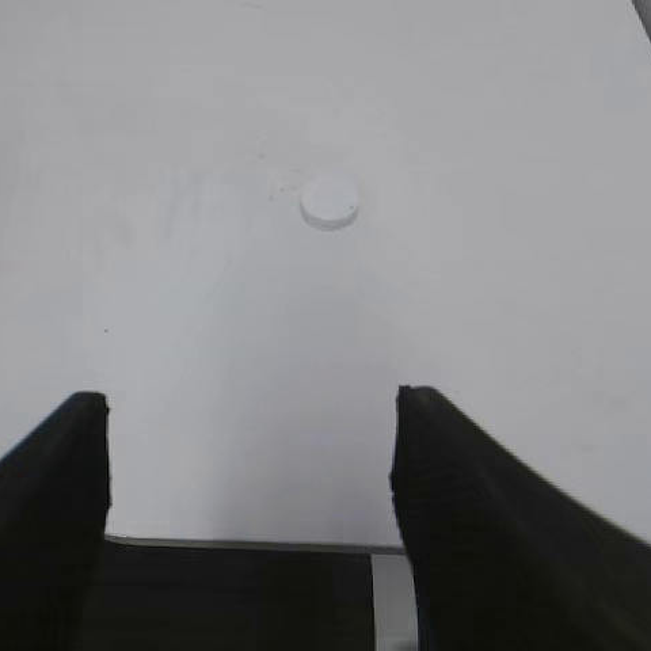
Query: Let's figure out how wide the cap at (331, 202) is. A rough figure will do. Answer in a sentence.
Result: Measured across, the cap at (331, 202) comes to 4cm.
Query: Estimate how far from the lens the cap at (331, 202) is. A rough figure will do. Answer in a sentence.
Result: Seen from the camera, the cap at (331, 202) lies at a depth of 45cm.
